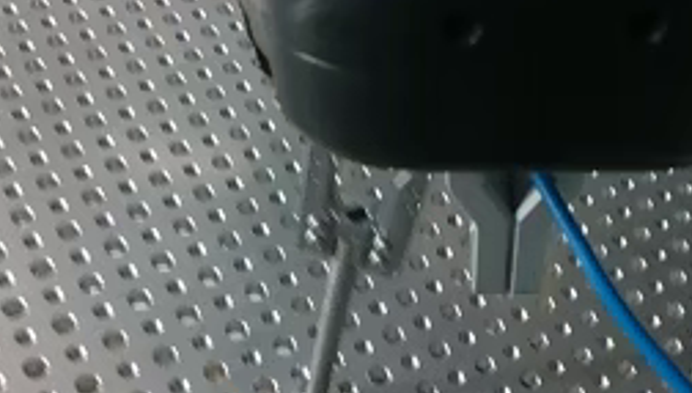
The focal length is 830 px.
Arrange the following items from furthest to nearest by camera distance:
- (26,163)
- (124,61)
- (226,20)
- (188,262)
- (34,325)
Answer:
(226,20) > (124,61) > (26,163) > (188,262) > (34,325)

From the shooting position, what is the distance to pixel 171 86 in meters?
0.419

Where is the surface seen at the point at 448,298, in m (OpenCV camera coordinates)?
(0.045, 0.044, 0.359)

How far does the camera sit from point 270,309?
1.136 ft

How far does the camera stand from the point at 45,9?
0.441 metres

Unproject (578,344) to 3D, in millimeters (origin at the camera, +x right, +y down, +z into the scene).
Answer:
(100, 64, 351)

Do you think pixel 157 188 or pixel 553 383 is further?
pixel 157 188

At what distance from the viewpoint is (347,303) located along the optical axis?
0.853ft

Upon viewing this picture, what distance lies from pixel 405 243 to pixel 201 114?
209mm

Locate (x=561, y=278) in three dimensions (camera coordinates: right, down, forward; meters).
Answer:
(0.098, 0.038, 0.372)

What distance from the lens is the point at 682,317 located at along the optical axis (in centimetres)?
36.6

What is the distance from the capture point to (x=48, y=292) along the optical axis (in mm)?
341

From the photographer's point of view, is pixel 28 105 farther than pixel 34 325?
Yes

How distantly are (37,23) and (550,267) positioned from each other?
27.6 centimetres

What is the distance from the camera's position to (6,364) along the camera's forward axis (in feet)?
1.048

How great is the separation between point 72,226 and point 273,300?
89 mm

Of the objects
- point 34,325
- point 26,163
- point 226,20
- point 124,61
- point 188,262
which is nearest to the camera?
point 34,325

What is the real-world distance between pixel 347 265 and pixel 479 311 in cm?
13.2

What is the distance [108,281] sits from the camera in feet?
1.135

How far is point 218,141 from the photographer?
1.316 ft

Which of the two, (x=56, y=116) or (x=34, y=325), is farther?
(x=56, y=116)

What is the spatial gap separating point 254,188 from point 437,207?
0.085 m

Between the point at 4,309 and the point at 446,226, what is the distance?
0.603 ft
